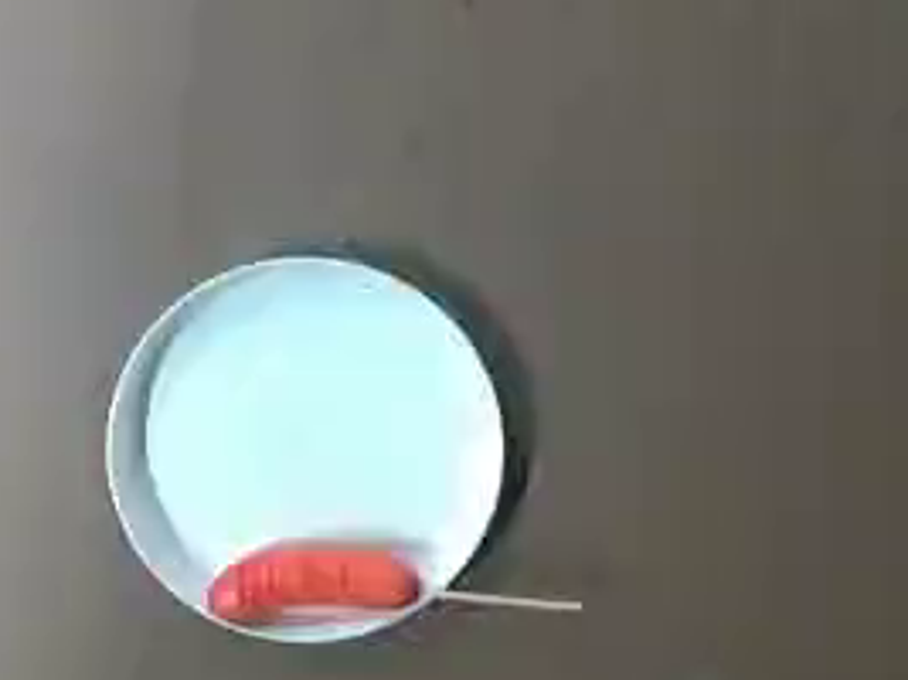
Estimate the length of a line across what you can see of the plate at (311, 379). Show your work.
True size: about 18.4 cm
Edge pixels: (106, 445), (500, 421)
Size in the image = sqrt((500 - 106)^2 + (445 - 421)^2) = 395 px
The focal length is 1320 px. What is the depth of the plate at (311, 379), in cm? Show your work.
Depth = focal length * true size / size in the image = 1320 * 18.4 / 395 = 61.5 cm
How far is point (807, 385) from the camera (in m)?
0.626
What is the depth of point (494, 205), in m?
0.616
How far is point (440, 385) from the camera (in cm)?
61.9
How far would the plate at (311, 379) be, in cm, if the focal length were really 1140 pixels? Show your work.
Depth = focal length * true size / size in the image = 1140 * 18.4 / 395 = 53.1 cm
